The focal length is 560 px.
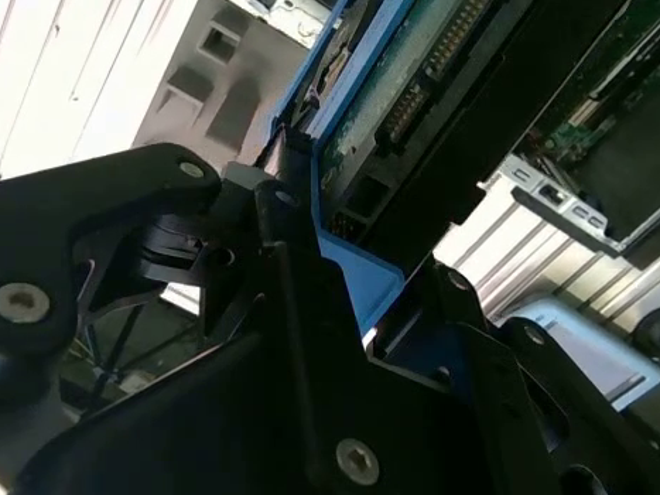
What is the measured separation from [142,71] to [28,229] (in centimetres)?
49.1

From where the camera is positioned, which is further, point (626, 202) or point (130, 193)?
point (626, 202)

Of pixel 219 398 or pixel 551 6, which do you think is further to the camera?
pixel 551 6

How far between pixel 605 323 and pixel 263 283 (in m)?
0.686

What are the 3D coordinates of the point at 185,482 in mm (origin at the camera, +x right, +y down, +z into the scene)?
(-16, 26, 63)

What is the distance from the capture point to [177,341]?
176.1 centimetres

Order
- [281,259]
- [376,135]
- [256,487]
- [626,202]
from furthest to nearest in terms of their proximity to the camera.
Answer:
[626,202], [376,135], [281,259], [256,487]

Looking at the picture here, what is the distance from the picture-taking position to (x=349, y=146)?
0.462ft

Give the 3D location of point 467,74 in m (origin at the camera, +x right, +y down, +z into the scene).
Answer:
(0.029, -0.037, 0.117)

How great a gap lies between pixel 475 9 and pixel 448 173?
0.114 ft

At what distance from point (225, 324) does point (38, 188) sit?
39 mm

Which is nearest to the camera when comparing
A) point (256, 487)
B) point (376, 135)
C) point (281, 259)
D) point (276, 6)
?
point (256, 487)

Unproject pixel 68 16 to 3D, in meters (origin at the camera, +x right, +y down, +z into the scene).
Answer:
(-0.240, -0.212, 0.492)

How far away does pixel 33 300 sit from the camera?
7.1cm

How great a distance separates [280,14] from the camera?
0.330 meters

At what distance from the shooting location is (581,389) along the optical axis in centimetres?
11.8

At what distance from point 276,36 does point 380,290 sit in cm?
41.9

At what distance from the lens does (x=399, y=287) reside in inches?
5.20

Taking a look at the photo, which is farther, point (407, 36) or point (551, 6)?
point (407, 36)

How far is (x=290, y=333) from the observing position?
82mm

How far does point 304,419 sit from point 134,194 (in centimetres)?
5.2

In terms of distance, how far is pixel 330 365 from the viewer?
7.9 cm

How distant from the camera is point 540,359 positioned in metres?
0.122
